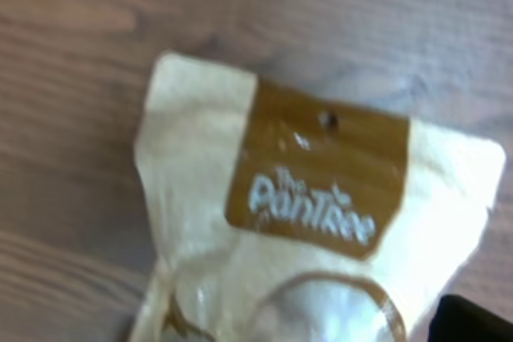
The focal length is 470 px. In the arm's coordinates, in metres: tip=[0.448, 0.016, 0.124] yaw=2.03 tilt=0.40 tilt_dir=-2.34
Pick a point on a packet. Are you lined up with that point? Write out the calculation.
Packet: pixel (320, 199)
Going straight down, the gripper lands at: (230, 219)
Offset right in the image ≈ 0.035 m
Offset up in the image ≈ 0.007 m
Image right, in the arm's axes = (cos(yaw), sin(yaw)) = (cos(2.03), sin(2.03)) = (-0.443, 0.896)
Image up, in the arm's axes = (-sin(yaw), cos(yaw)) = (-0.896, -0.443)
Move = offset right * image right + offset up * image up = 0.035 * (-0.443, 0.896) + 0.007 * (-0.896, -0.443) = (-0.022, 0.028) m
New position = tip + move = (0.448, 0.016) + (-0.022, 0.028) = (0.426, 0.044) m
Length of the move = sqrt((-0.022)^2 + 0.028^2) = 0.036 m
Lined up (within 0.02 m)? 0.036 >= 0.02, so no
